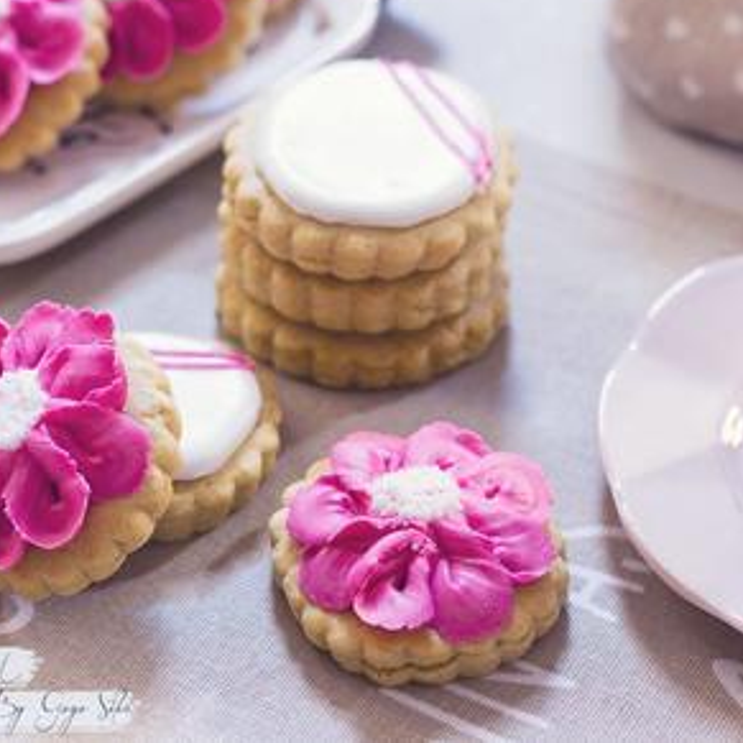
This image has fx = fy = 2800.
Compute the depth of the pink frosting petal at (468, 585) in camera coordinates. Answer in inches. 21.6 inches
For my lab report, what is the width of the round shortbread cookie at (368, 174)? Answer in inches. 2.5 inches
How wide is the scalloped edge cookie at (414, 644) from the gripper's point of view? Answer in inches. 1.9 inches
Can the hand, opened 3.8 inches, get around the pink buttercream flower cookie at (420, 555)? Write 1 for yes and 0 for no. 1
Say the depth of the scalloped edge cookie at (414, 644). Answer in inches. 21.6 inches
